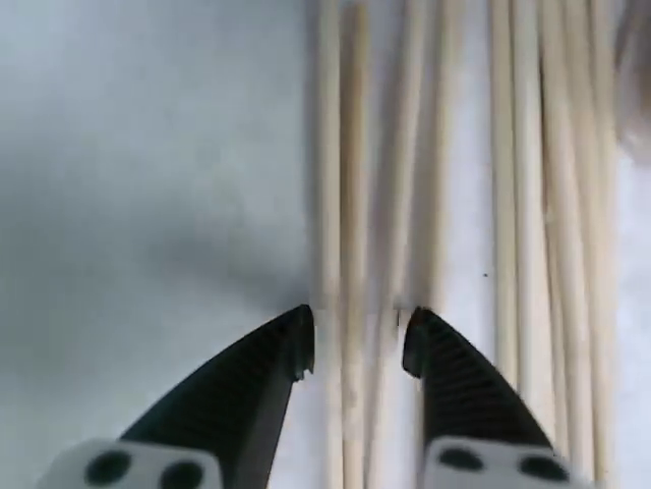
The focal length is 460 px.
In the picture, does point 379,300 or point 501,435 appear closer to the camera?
point 501,435

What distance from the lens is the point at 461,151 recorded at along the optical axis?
0.127 meters

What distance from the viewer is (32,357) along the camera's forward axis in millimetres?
132

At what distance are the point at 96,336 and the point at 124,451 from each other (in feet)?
0.220

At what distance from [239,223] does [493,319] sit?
3.08 inches

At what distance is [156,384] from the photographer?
136 mm

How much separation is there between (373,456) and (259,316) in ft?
0.181

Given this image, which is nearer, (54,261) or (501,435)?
(501,435)

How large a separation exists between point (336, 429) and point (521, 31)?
12.2 centimetres

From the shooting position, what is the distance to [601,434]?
14.0 cm

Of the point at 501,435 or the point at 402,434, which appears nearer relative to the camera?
the point at 501,435

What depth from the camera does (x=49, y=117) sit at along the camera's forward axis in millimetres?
120

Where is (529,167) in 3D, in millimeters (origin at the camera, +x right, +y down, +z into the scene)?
(54, -21, 127)

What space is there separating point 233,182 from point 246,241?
1.7 cm

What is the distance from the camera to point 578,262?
131mm

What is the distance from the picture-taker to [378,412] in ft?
0.448

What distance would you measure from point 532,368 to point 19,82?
159 mm

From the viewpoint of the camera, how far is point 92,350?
13.3 centimetres

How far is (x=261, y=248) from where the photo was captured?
0.129 m

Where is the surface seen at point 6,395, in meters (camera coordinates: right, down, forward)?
(-0.097, 0.044, 0.134)

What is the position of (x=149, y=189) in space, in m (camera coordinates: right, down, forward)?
(-0.050, -0.015, 0.124)
